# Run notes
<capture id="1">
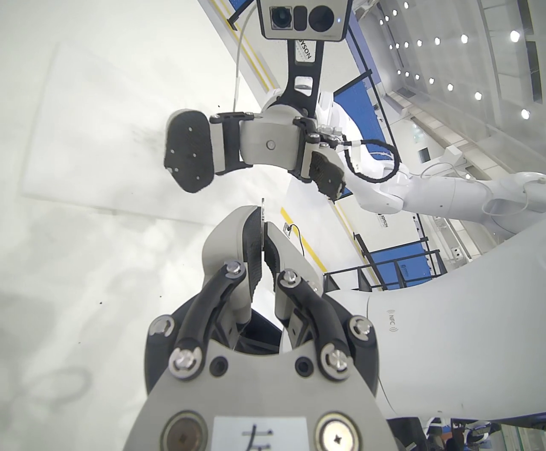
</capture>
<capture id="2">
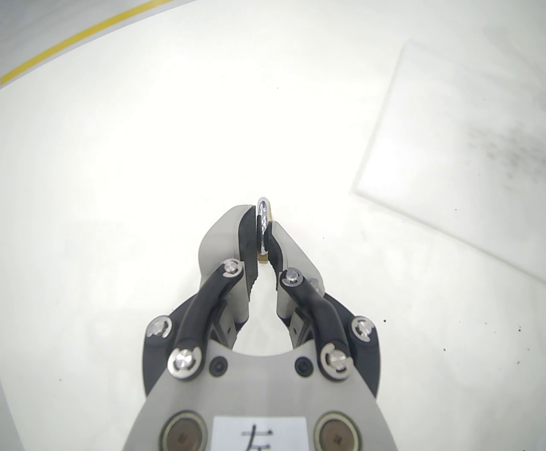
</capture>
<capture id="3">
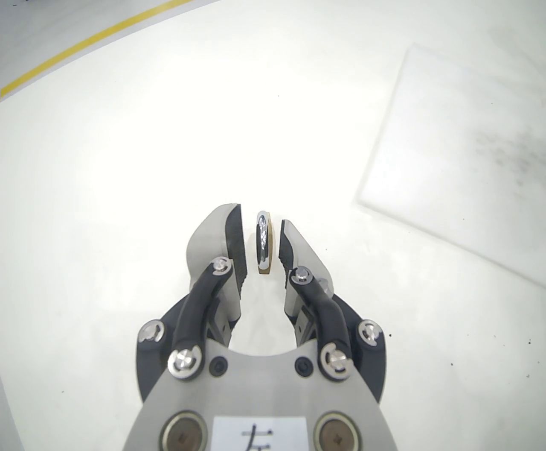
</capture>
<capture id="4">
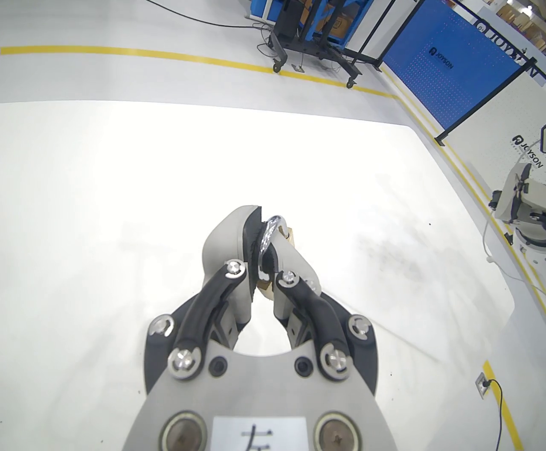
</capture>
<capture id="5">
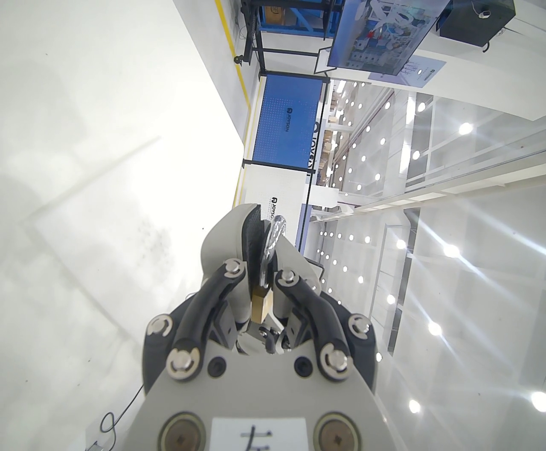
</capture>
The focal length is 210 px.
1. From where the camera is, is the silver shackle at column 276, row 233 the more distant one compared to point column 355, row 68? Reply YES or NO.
NO
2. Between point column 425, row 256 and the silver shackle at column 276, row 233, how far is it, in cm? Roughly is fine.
491
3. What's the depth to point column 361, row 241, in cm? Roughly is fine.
558
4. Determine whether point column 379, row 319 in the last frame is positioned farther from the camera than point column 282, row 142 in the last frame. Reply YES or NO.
YES
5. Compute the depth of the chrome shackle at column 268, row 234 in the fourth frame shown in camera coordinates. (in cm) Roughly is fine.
11
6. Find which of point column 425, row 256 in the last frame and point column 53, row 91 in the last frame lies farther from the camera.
point column 425, row 256 in the last frame
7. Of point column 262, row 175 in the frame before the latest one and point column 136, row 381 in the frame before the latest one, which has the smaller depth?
point column 136, row 381 in the frame before the latest one
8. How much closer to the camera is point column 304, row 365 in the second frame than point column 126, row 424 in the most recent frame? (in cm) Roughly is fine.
28
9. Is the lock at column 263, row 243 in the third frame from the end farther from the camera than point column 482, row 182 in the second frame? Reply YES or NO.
NO
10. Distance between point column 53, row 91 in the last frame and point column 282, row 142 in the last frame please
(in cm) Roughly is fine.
316
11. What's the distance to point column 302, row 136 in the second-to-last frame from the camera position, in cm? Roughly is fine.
40
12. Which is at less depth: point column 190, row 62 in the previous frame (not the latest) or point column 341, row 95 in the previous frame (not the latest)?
point column 190, row 62 in the previous frame (not the latest)
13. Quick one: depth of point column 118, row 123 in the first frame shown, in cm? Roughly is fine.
24
